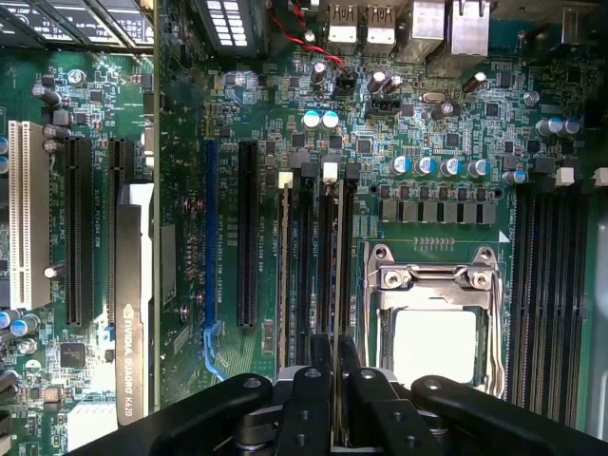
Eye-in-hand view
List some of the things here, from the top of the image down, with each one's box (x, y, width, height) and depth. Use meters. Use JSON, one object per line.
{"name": "cylindrical capacitor", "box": [311, 61, 16, 24], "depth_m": 0.175}
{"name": "cylindrical capacitor", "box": [367, 71, 19, 22], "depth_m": 0.176}
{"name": "cylindrical capacitor", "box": [462, 72, 24, 21], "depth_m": 0.181}
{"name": "cylindrical capacitor", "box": [383, 75, 20, 19], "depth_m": 0.177}
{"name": "cylindrical capacitor", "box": [31, 85, 30, 21], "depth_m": 0.167}
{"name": "cylindrical capacitor", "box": [431, 102, 23, 19], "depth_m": 0.180}
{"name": "cylindrical capacitor", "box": [302, 110, 18, 20], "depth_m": 0.180}
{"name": "cylindrical capacitor", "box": [557, 117, 24, 20], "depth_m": 0.188}
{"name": "cylindrical capacitor", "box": [536, 118, 27, 19], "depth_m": 0.187}
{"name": "cylindrical capacitor", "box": [43, 124, 28, 16], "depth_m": 0.169}
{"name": "black expansion slot", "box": [64, 137, 30, 189], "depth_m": 0.175}
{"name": "black expansion slot", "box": [107, 138, 29, 186], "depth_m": 0.174}
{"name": "black expansion slot", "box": [238, 141, 21, 187], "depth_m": 0.179}
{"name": "cylindrical capacitor", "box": [389, 156, 21, 20], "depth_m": 0.183}
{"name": "cylindrical capacitor", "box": [413, 157, 22, 19], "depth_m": 0.184}
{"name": "cylindrical capacitor", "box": [440, 159, 20, 18], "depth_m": 0.185}
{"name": "cylindrical capacitor", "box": [467, 159, 22, 19], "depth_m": 0.185}
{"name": "cylindrical capacitor", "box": [503, 170, 24, 15], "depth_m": 0.187}
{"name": "cylindrical capacitor", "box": [10, 314, 30, 23], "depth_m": 0.176}

